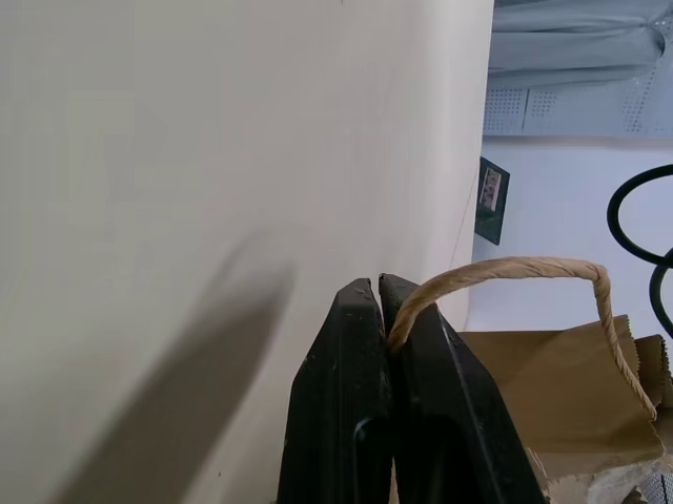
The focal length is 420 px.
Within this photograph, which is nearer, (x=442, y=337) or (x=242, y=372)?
(x=442, y=337)

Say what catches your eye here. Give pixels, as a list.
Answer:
- twisted cord (504, 274)

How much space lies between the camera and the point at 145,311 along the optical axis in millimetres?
83

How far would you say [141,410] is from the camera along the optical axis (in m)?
0.083

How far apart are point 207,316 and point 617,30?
3.849 ft

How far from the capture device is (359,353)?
66 mm

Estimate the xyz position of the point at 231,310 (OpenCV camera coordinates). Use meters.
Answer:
(-0.025, 0.015, 0.104)

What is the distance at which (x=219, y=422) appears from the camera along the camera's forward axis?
0.330 ft

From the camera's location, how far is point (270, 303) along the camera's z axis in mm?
120

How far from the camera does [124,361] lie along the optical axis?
3.15 inches

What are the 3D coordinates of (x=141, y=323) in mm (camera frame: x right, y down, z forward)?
(-38, 14, 82)

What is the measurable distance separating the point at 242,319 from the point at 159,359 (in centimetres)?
2.5

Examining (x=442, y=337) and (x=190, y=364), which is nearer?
(x=442, y=337)

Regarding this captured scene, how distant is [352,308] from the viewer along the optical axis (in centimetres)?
7.5

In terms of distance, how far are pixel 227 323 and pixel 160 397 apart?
0.91 inches

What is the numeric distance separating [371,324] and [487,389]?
2.1cm

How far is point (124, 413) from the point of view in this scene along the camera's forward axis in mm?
81
